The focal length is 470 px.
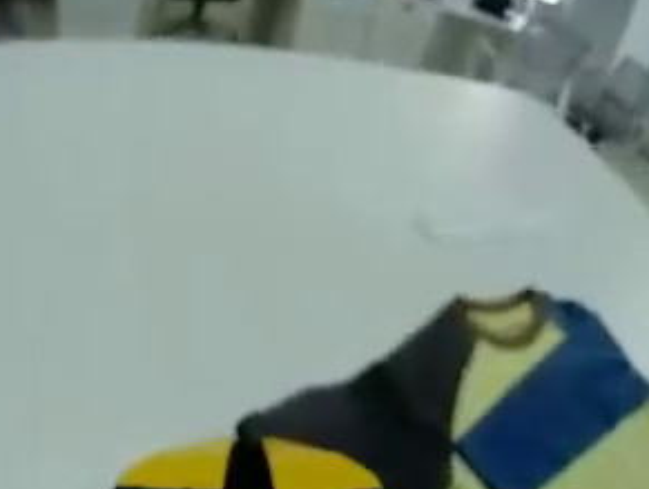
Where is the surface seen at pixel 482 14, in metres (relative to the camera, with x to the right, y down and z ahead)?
(1.030, -1.391, 2.583)

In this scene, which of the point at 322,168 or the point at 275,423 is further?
the point at 322,168

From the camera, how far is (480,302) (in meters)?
0.521

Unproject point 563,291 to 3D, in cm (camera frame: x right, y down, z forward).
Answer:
(33.1, 6.3, 59.2)

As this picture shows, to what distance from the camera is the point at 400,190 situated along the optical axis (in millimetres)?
657

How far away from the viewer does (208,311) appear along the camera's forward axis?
41.1 centimetres

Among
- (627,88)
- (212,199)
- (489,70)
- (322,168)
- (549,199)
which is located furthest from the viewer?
(627,88)

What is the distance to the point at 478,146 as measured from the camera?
0.863m

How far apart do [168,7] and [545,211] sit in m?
3.057

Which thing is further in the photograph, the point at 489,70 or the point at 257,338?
the point at 489,70

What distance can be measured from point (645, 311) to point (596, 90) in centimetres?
314.1

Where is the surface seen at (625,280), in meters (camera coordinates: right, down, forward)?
(0.505, 0.058, 0.671)

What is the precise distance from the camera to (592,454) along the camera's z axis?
39.7 cm

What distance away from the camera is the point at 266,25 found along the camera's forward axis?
2645 millimetres

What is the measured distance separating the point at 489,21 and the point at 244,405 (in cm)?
279.4

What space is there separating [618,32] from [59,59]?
14.559 ft

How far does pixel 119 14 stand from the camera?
1.889 meters

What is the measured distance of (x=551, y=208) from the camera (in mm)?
766

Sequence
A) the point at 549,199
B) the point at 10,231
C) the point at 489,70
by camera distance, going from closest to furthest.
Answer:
1. the point at 10,231
2. the point at 549,199
3. the point at 489,70

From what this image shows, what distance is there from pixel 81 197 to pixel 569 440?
1.897ft

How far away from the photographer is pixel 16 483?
0.243 meters

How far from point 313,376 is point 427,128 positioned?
0.600 m

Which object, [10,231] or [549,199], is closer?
[10,231]
